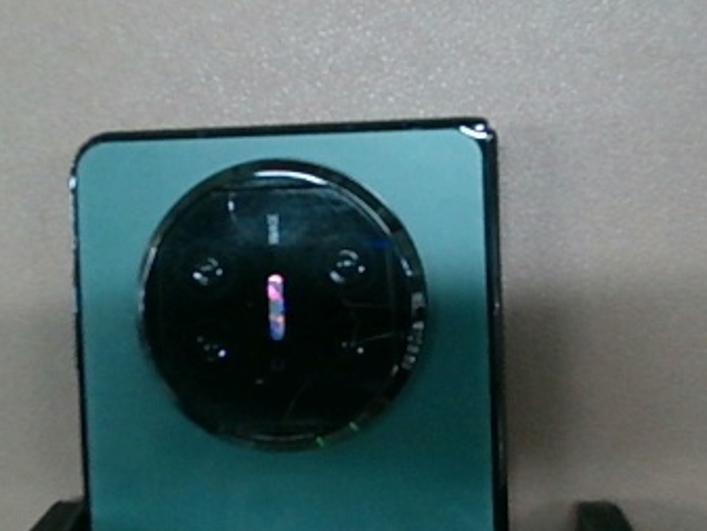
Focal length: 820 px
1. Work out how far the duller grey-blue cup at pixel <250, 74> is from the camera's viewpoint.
I can't see the duller grey-blue cup here.
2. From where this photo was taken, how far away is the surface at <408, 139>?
Approx. 0.128 metres
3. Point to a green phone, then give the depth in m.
<292, 418>, 0.132 metres
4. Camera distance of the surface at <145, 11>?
Approx. 0.144 metres
